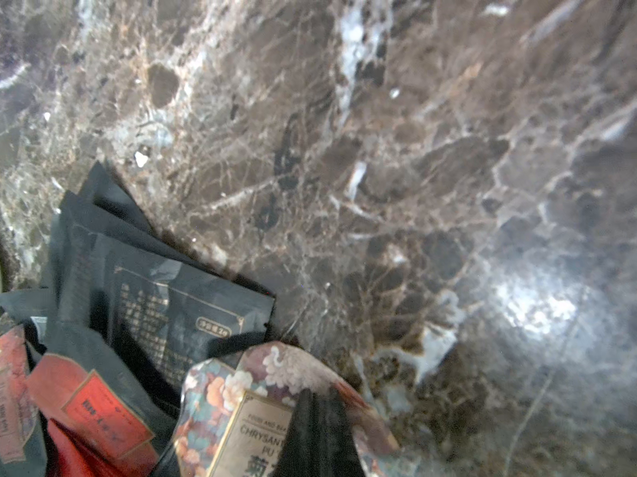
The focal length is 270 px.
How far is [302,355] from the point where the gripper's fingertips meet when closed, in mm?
15

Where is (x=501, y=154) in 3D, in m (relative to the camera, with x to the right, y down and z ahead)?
(0.048, -0.020, 0.072)

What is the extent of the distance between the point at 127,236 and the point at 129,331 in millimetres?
38

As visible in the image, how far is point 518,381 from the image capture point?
0.247 feet

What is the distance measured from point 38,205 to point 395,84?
189 millimetres

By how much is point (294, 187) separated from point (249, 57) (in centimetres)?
4.4

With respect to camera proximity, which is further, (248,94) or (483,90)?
(248,94)

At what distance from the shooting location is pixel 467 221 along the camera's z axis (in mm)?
76

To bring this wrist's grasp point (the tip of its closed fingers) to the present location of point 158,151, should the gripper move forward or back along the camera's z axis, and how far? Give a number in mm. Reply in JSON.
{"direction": "forward", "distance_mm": 17}

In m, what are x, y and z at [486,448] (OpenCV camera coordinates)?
(0.050, 0.059, 0.080)

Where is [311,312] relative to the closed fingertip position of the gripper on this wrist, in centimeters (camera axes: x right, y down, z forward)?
(-0.2, -2.8, 0.1)

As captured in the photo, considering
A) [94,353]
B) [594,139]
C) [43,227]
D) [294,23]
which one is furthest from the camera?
[43,227]

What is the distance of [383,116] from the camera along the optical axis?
80 mm

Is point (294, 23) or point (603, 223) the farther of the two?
point (294, 23)

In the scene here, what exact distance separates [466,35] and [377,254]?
2.34 inches

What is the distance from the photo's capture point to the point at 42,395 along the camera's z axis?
0.429 ft

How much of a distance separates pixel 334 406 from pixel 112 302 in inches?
4.03

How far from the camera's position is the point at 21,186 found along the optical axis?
0.485 feet

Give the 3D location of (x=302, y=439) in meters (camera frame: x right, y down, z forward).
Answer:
(-0.004, 0.047, 0.066)

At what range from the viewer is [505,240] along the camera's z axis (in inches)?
2.88

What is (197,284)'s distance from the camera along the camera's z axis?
0.105 metres

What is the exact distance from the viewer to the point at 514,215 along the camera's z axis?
0.236 ft

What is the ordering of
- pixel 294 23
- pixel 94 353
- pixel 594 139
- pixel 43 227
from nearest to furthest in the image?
1. pixel 594 139
2. pixel 294 23
3. pixel 94 353
4. pixel 43 227

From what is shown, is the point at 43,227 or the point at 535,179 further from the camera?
the point at 43,227

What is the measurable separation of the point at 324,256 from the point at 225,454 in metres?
0.073

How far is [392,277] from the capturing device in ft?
0.276

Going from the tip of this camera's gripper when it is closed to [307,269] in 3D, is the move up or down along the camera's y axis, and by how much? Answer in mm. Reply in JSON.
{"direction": "up", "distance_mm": 42}
